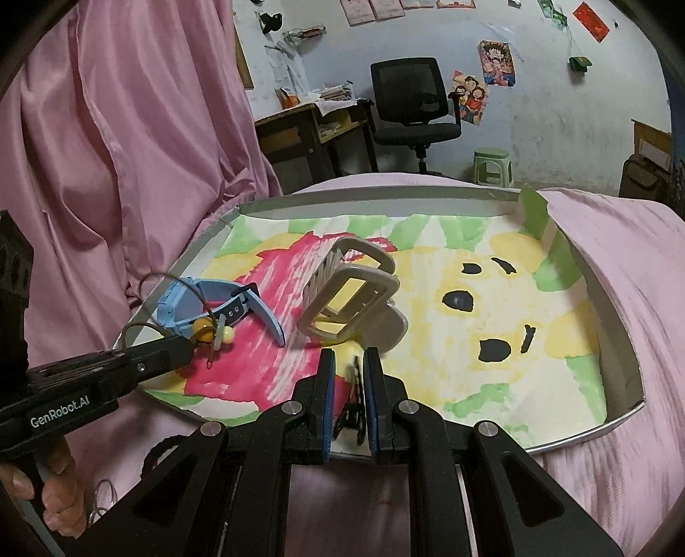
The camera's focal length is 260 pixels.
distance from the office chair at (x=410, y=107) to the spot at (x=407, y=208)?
Roughly 1.54 meters in a straight line.
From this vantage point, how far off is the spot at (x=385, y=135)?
Roughly 1.26 meters from the viewpoint.
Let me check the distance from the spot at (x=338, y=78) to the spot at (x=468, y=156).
Just about 1.10 meters.
